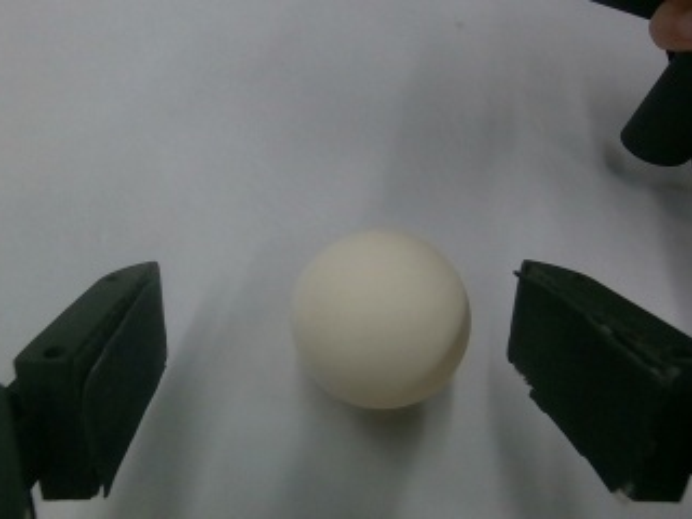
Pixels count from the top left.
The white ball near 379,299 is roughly 3.7cm across.
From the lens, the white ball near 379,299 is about 9.2cm away.
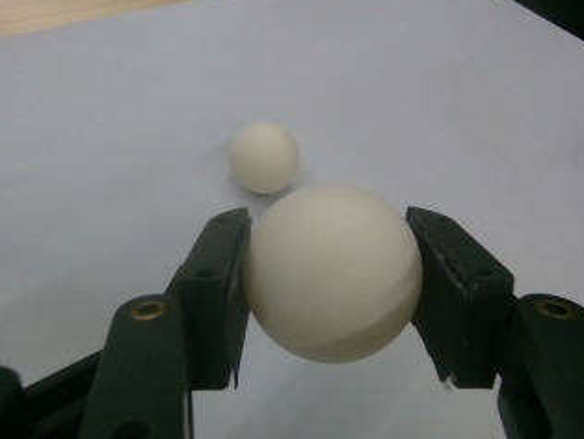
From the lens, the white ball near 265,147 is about 21.3cm away.
